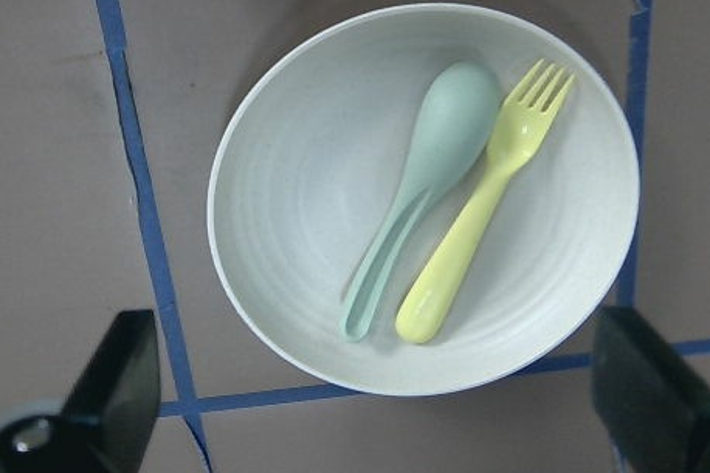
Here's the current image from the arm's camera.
In the plane at right angles to the fingers, the tool must move to align with the spoon located at (459,106) by 1.8 inches right and 0.8 inches up.
The fork located at (529,112) sits 7.8 inches from the gripper's fingertips.
Depth-wise, along the approach, the spoon located at (459,106) lies in front of the fingers by 6.9 inches.
